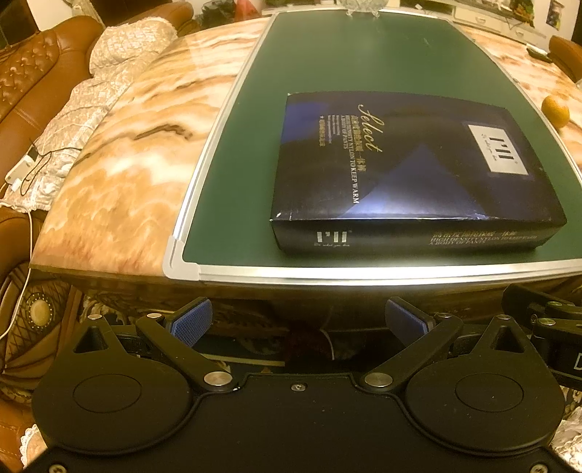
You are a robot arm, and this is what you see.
Input: Need depth of the flat dark blue box seen at <411, 170> from the camera.
Output: 7.7 inches.
Input: Between the green board seen at <320, 61> and the flat dark blue box seen at <411, 170>, what's the distance?
Output: 13.4 inches.
Input: How far from the camera would you say pixel <473, 83> is?
Output: 14.1 inches.
